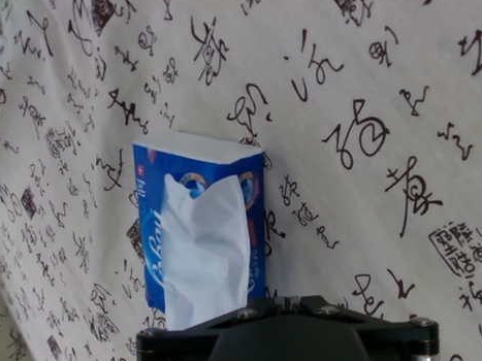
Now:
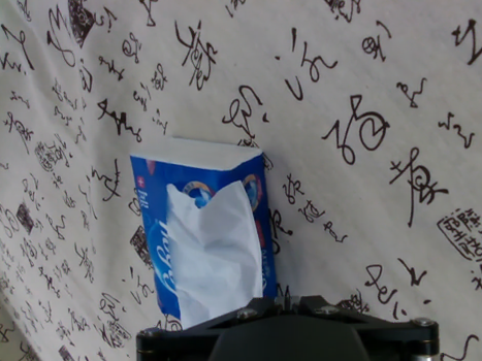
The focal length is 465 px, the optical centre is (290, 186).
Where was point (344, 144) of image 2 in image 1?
[343, 149]
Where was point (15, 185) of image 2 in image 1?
[23, 169]
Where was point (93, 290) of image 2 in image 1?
[86, 280]
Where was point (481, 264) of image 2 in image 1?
[470, 281]
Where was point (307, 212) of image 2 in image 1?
[300, 215]
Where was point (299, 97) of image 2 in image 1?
[304, 98]
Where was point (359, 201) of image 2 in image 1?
[354, 208]
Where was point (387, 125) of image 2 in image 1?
[387, 131]
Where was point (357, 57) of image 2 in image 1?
[363, 61]
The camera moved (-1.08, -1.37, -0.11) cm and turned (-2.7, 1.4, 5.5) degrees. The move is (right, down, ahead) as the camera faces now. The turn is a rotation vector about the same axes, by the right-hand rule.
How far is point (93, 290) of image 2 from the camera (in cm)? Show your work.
In image 1: (86, 280)
Lens distortion: small
Corrected for the turn = (86, 280) rotated by (2.7, -1.4, -5.5) degrees = (83, 278)
Disparity in y = 278 − 290 = -12 px
Pixels from centre = 278 − 186 = 92 px
Depth = (focal length × move down − pixels from centre × move ahead) / disparity = (465 × (-1.37) − 92 × (-0.11)) / (-12) = (-637.05 − (-10.12)) / (-12) = -626.93 / (-12) = 52.2 cm
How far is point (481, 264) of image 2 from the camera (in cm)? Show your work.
In image 1: (470, 281)
Lens distortion: small
Corrected for the turn = (470, 281) rotated by (2.7, -1.4, -5.5) degrees = (463, 241)
Disparity in y = 241 − 264 = -23 px
Pixels from centre = 241 − 186 = 55 px
Depth = (focal length × move down − pixels from centre × move ahead) / disparity = (465 × (-1.37) − 55 × (-0.11)) / (-23) = (-637.05 − (-6.05)) / (-23) = -631 / (-23) = 27.4 cm
